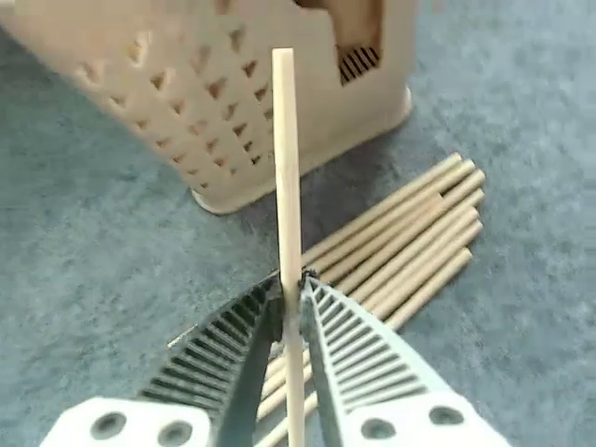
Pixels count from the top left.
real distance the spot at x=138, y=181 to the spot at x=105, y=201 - 2.4 cm.
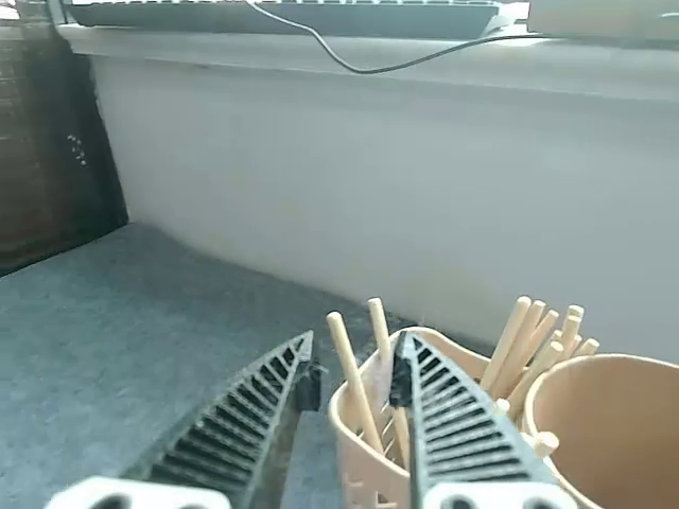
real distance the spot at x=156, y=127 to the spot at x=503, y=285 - 45.7 cm.
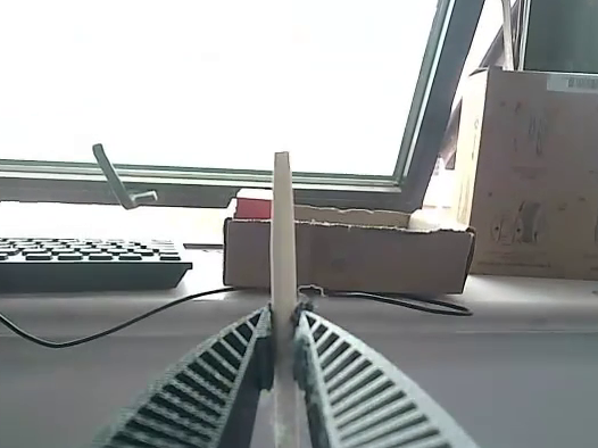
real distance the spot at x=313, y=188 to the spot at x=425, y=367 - 35.2 cm.
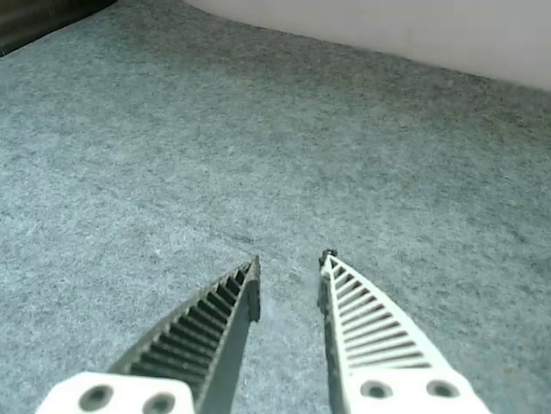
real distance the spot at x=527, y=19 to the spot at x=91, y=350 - 44.3 cm.
